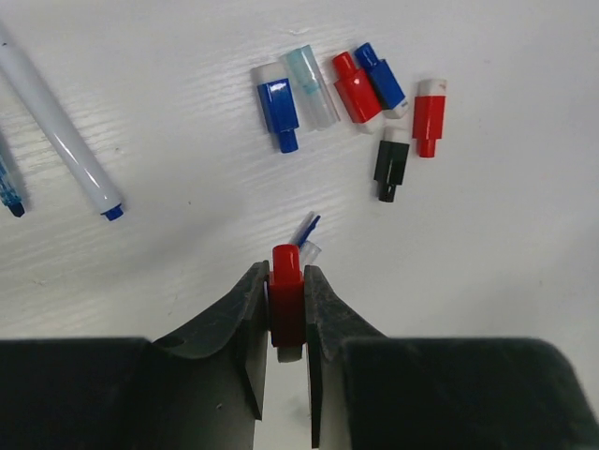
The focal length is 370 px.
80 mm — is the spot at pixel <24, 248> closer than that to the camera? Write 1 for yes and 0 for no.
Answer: 0
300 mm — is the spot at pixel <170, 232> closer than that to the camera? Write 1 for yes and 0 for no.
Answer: 1
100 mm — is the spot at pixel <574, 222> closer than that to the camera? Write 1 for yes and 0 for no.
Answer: 0
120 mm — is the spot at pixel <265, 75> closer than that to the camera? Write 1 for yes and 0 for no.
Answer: 0
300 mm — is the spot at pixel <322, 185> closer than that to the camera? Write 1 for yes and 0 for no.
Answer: 1
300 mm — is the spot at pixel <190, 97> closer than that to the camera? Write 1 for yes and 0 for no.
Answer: 1
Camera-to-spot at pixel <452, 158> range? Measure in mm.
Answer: 225
